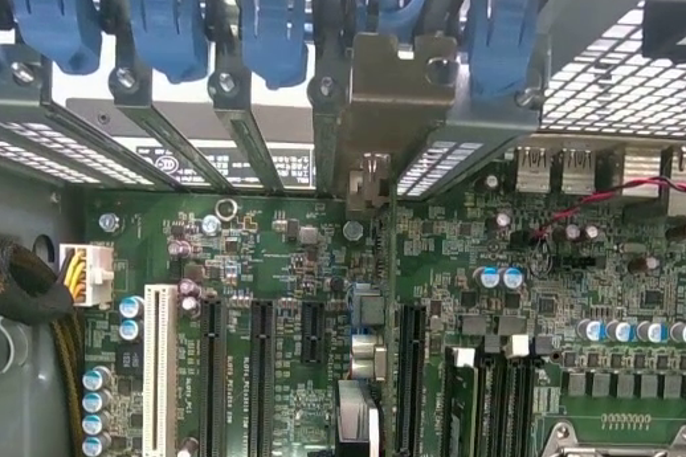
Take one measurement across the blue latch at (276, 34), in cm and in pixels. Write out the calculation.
True size ≈ 1.1 cm
Opposite edges: (242, 36), (304, 33)
Apparent size = √((304 − 242)² + (36 − 33)²) = 62 px
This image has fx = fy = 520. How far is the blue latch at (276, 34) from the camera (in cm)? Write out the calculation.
Depth = focal length × true size ÷ apparent size = 520 × 1.1 ÷ 62 = 9.2 cm
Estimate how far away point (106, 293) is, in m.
0.208
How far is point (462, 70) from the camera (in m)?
0.104
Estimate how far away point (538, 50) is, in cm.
10.6
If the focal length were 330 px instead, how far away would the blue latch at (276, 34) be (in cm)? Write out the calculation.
Depth = focal length × true size ÷ apparent size = 330 × 1.1 ÷ 62 = 5.9 cm
